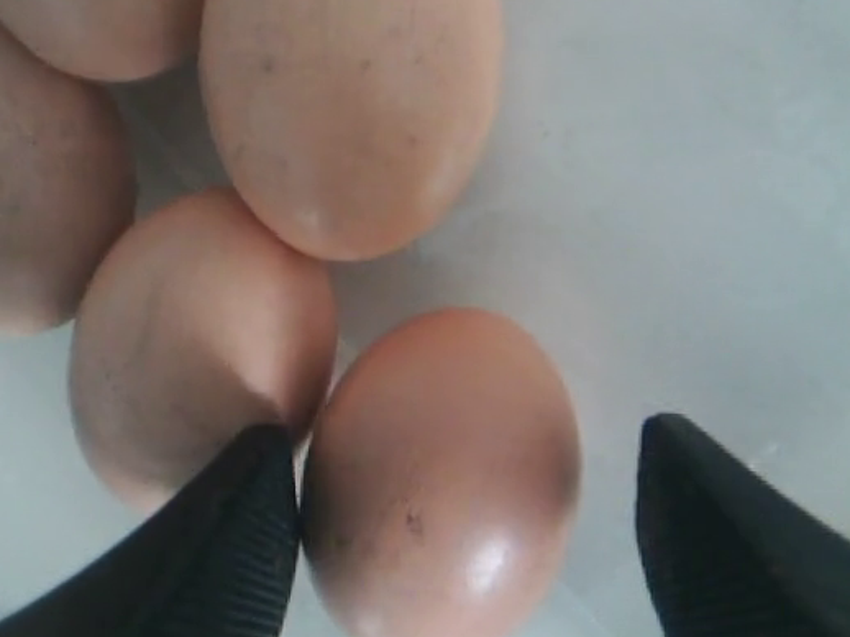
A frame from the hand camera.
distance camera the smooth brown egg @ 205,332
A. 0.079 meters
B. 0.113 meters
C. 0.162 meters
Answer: B. 0.113 meters
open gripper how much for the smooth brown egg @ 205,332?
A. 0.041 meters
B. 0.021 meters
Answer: A. 0.041 meters
